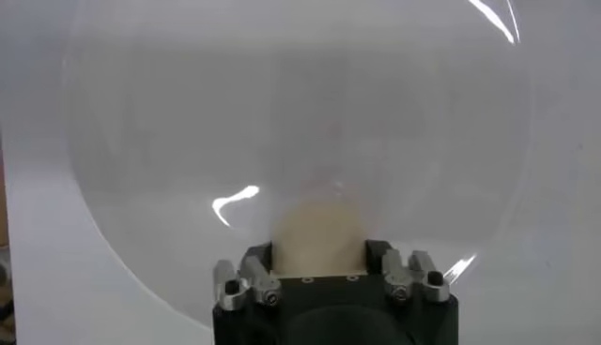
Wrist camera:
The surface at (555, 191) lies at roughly 246 millimetres from the camera.
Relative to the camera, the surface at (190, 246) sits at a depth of 223 millimetres.
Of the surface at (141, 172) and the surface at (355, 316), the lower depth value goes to the surface at (355, 316).
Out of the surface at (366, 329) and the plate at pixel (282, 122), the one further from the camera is the plate at pixel (282, 122).
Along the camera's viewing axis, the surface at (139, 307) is 226 millimetres out.
